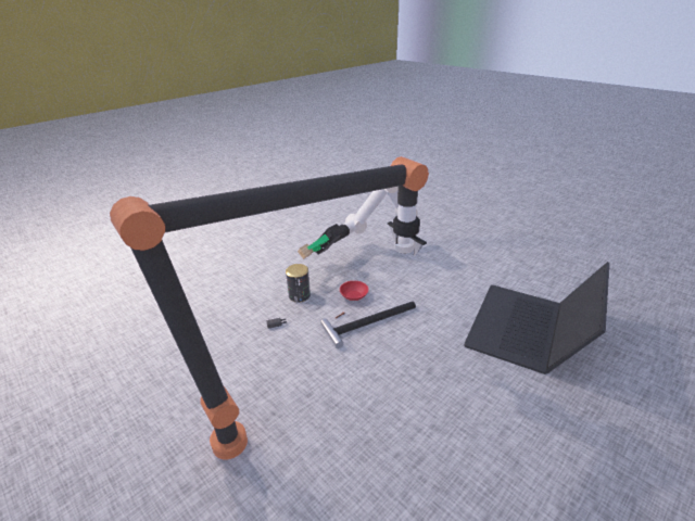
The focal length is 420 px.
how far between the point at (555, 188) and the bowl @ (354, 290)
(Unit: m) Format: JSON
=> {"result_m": 1.32}
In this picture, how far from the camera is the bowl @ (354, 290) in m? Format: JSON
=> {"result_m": 1.42}
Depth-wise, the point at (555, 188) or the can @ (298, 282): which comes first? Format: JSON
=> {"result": "can @ (298, 282)"}
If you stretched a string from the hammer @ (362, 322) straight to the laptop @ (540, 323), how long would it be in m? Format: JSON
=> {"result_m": 0.53}
